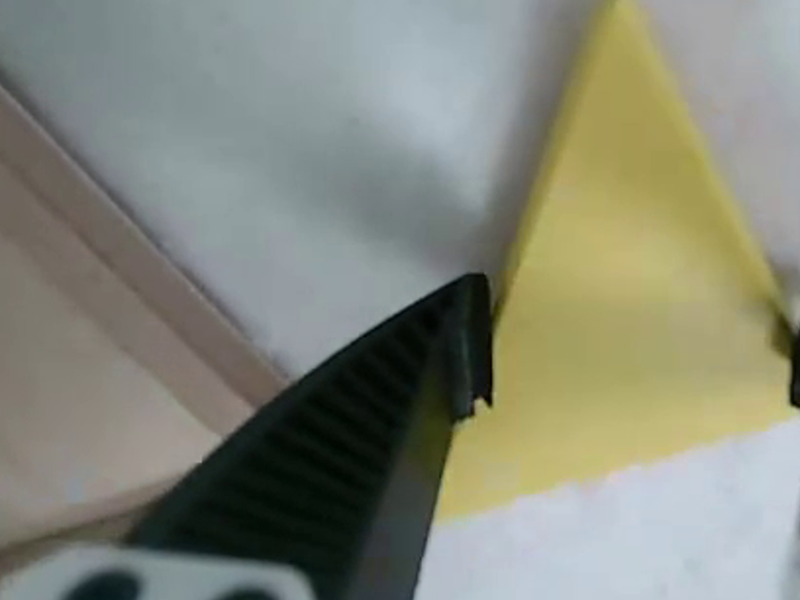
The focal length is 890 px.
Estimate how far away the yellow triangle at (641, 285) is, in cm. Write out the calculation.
Physical span ~ 3.9 cm
Edges: (511, 249), (788, 327)
Apparent span = sqrt((788 - 511)**2 + (327 - 249)**2) = 288 px
Depth = focal length * physical span / apparent span = 890 * 3.9 / 288 = 12.1 cm
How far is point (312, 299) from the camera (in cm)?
13.6
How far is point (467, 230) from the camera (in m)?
0.126
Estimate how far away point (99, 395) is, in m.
0.148
